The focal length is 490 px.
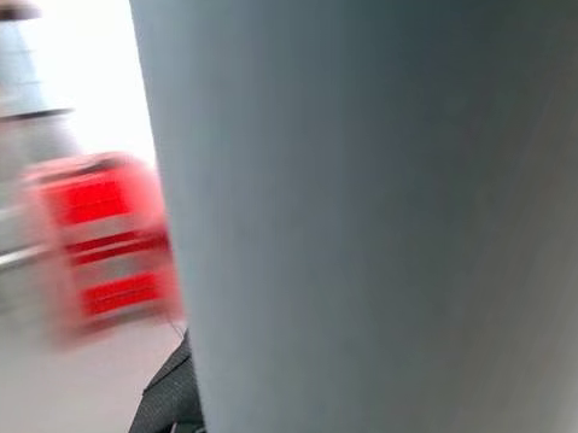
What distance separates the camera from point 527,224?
4.6 centimetres

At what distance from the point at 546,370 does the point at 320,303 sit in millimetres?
27

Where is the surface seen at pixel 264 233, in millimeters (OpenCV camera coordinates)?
(-2, 2, 49)

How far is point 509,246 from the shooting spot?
0.047 meters

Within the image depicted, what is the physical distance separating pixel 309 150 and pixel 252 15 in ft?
0.041

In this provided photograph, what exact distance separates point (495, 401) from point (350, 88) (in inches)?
1.52

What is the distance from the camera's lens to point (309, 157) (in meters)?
0.045

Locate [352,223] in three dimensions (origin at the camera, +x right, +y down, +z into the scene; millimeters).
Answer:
(6, 1, 47)

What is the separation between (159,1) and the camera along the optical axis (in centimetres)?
4.6

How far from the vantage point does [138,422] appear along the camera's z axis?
67 millimetres

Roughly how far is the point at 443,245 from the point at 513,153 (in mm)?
10

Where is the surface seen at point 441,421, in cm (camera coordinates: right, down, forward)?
(1.8, 2.4, 5.5)

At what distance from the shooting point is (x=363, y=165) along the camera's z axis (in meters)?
0.045

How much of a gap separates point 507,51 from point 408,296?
24mm

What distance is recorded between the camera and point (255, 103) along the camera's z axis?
0.045 metres

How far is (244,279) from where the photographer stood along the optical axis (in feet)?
0.172

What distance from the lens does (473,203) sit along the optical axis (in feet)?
0.148

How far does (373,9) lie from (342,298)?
27mm
